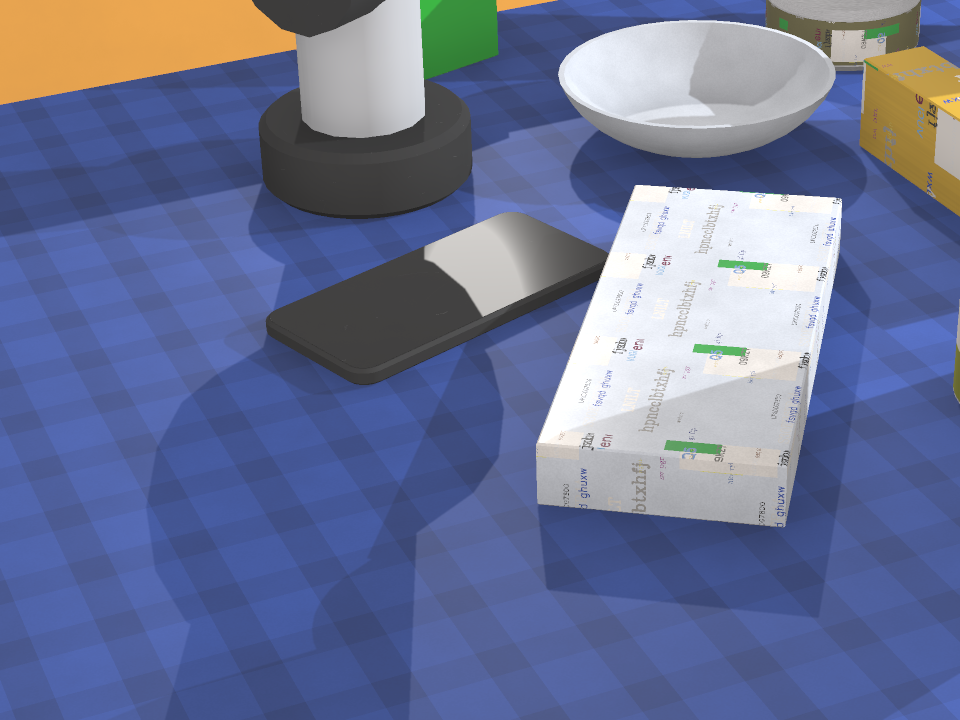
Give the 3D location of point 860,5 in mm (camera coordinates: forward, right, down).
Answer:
(1256, 206, -192)

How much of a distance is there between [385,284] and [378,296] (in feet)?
0.038

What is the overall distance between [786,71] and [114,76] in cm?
59.0

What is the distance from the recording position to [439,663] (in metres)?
0.821

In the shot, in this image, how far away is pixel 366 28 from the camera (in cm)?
110.2

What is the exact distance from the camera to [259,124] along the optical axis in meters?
1.155

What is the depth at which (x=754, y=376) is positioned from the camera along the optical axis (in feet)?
3.052

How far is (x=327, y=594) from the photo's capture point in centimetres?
86.0

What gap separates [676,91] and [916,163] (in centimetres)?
15.8

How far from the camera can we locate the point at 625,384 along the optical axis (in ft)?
3.046

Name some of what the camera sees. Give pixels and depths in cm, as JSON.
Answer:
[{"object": "box", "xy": [695, 359], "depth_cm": 94.4}, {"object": "phone", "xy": [436, 297], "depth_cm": 104.0}]

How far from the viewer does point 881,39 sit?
1257 millimetres

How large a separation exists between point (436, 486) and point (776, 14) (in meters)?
0.463

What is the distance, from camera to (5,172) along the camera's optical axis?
1192 mm

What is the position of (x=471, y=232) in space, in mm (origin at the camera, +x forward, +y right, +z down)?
(1095, -4, -60)

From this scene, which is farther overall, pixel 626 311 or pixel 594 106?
pixel 594 106

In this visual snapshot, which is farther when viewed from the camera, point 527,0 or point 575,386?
point 527,0

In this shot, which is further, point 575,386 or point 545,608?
point 575,386
